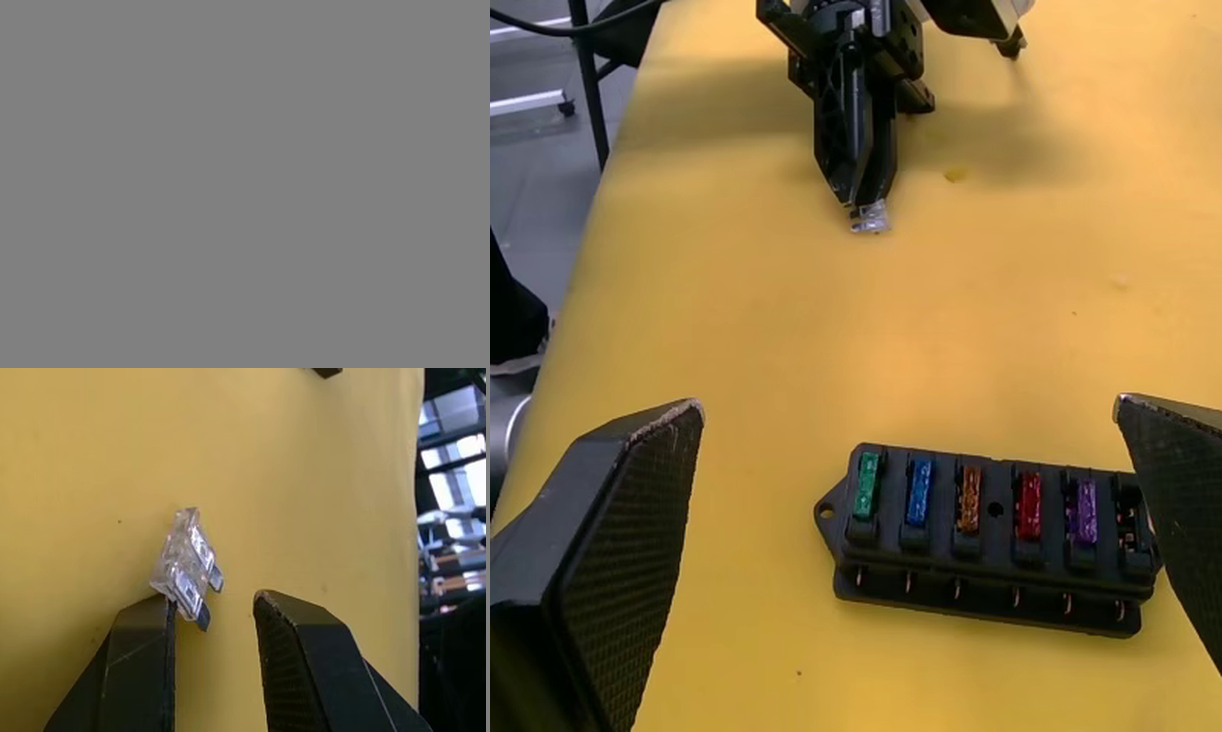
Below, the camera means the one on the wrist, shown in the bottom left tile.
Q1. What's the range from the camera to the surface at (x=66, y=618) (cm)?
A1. about 8.3 centimetres

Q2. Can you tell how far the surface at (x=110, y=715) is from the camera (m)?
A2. about 0.064 metres

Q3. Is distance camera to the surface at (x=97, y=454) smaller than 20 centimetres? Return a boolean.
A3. true

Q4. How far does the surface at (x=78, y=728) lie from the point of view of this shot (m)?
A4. about 0.065 metres

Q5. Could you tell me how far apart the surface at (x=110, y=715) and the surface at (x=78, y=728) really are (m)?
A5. about 0.005 metres

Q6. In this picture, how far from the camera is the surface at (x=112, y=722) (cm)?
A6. about 6.3 centimetres

